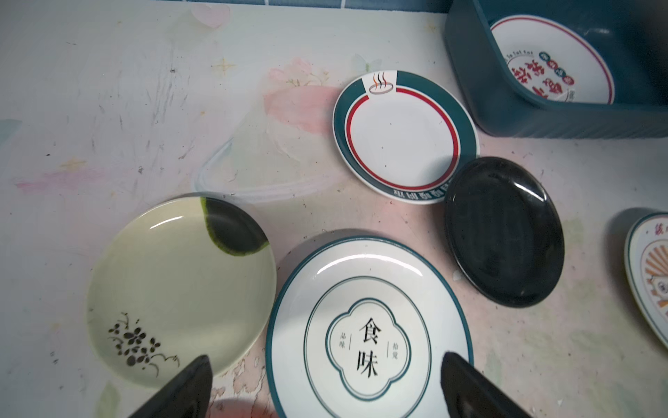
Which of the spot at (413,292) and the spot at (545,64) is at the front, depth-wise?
The spot at (413,292).
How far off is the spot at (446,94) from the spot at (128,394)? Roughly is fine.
Approximately 45 centimeters.
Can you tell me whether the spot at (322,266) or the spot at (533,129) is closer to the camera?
The spot at (322,266).
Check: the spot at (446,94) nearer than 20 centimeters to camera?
No.
